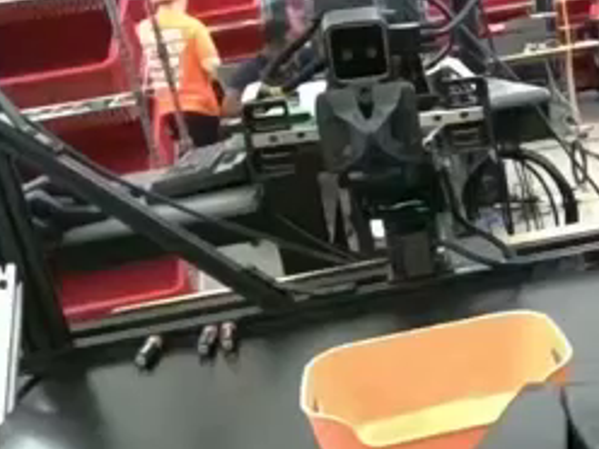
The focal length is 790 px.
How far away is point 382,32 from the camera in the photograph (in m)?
0.640

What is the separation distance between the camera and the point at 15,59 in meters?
2.293

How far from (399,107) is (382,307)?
230mm

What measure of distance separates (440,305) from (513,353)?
0.680 feet

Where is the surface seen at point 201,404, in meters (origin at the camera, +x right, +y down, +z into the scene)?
(-0.073, 0.143, 0.640)

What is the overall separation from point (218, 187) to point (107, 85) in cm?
116.2

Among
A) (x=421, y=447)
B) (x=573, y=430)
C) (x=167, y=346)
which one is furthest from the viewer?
(x=167, y=346)

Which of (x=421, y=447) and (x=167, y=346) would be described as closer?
(x=421, y=447)

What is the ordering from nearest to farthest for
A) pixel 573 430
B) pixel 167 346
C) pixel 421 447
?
pixel 573 430
pixel 421 447
pixel 167 346

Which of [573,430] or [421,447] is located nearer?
[573,430]

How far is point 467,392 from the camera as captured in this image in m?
0.523

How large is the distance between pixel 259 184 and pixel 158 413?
48.8cm

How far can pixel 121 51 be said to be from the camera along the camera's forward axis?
2.217 metres

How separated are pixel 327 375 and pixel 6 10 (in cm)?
194.8

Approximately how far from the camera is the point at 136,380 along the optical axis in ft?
2.391

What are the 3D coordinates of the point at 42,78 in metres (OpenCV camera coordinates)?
(-0.626, -0.364, 2.199)

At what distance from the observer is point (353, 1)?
0.682 meters

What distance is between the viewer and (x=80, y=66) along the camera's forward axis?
229.7 centimetres

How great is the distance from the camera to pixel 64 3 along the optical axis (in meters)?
2.200

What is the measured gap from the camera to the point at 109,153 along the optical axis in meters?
2.283

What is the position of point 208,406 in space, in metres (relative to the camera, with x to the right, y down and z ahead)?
(-0.068, 0.145, 0.636)

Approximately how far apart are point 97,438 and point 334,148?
0.284m
